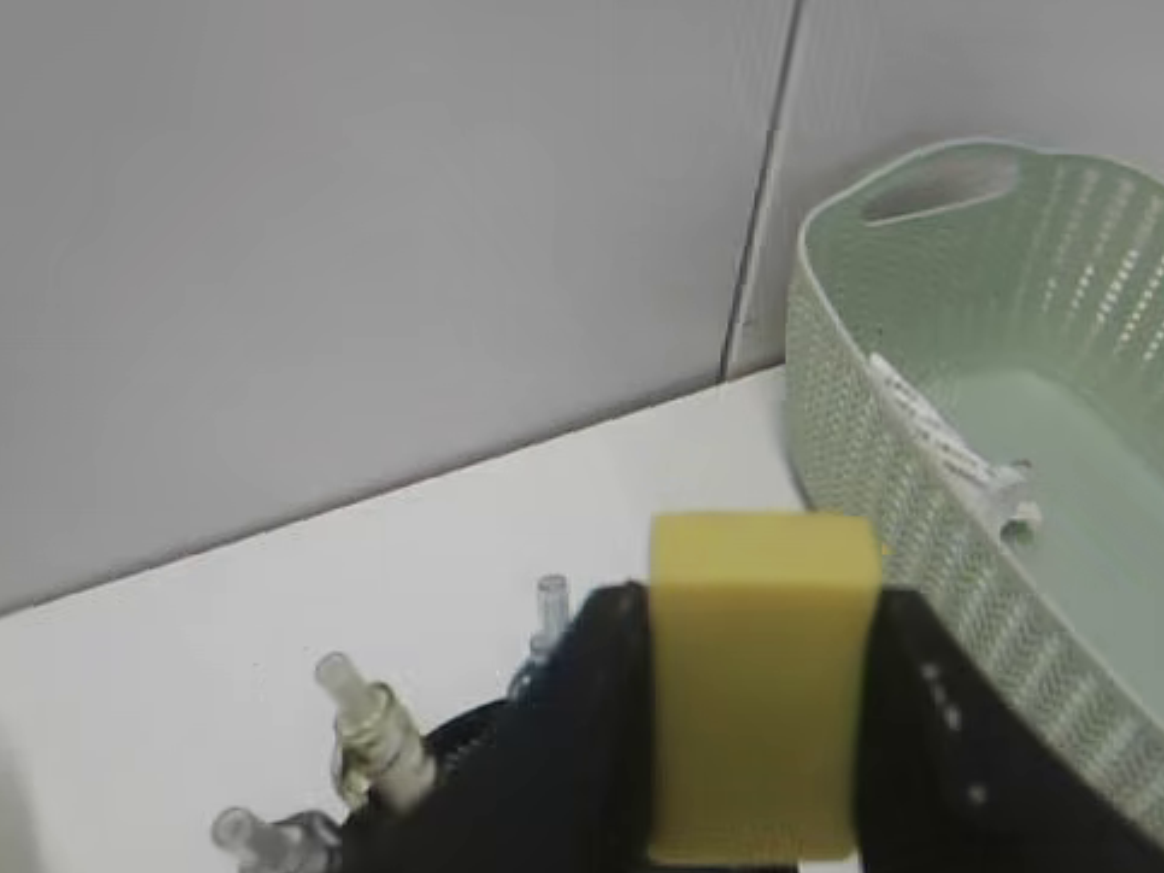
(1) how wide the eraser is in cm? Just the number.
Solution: 1.8
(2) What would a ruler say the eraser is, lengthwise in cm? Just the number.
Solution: 3.4
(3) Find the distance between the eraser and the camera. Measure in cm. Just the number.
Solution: 10.9
